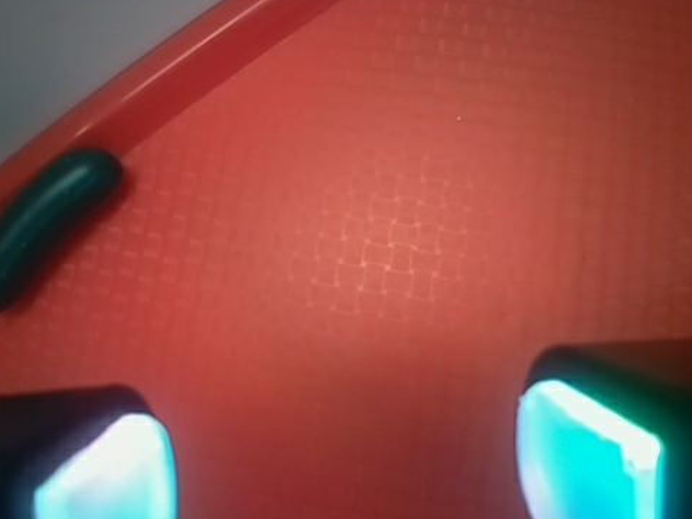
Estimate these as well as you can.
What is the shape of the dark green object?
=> Elongated with a rounded end
How far into the scene is the red tray at (x=389, y=242), counting from the camera? Use a full sentence.
=> In this image, the depth of the red tray at (x=389, y=242) is roughly 6.7 in.
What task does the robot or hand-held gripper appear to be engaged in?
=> Possibly picking up a dark green object
Can you tell how far pixel (x=45, y=375) is from the camera? Use a full sentence.
=> Looking through the camera, pixel (x=45, y=375) is about 6.8 in away.
How far from the red tray at (x=389, y=242) is pixel (x=46, y=378)? Use a full sentence.
=> Between pixel (x=46, y=378) and the red tray at (x=389, y=242), the distance is 5.3 in.
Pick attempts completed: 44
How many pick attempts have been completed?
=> A total of 44 pick attempts have been completed.
What depth does the camera see pixel (x=290, y=381) at? Use a full sentence.
=> The distance from the camera to pixel (x=290, y=381) is 6.5 in.
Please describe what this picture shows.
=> The picture shows a close view of a red, textured surface with a raised edge, a dark green elongated object lying near that edge, and two brightly lit gripper fingertips at the bottom.
